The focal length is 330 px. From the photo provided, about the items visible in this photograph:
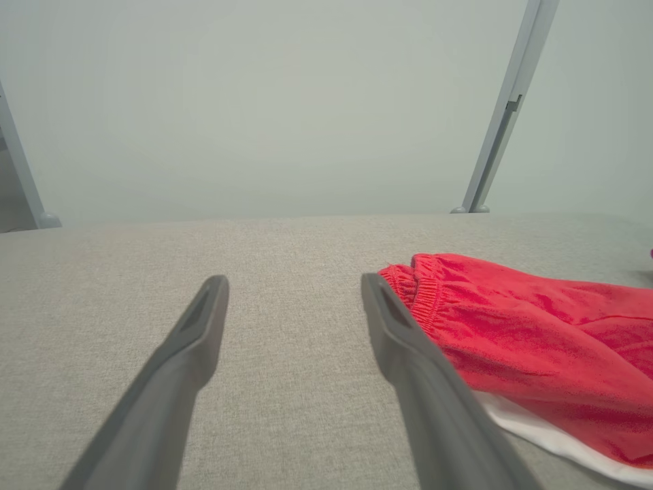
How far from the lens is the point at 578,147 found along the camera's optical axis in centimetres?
87.4

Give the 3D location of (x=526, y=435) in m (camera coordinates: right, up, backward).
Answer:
(0.124, -0.118, -0.207)

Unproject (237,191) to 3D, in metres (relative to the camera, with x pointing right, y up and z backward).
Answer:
(-0.197, 0.117, -0.734)

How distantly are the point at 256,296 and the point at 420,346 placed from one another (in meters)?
0.23

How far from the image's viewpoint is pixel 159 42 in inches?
22.08

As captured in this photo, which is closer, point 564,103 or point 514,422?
point 514,422

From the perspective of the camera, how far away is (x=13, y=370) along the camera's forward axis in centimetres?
20.2

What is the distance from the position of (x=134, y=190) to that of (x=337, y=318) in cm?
60.6

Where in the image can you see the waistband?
(423,285)

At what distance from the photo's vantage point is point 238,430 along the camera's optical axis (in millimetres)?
188

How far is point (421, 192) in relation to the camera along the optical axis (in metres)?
0.84

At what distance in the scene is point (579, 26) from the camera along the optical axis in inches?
28.09

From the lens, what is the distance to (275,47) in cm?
60.8

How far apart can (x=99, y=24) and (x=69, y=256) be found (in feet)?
1.45

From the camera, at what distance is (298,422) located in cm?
19.7

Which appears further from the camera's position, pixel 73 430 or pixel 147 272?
pixel 147 272

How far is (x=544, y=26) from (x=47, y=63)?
0.94 meters

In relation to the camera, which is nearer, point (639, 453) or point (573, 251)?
point (639, 453)
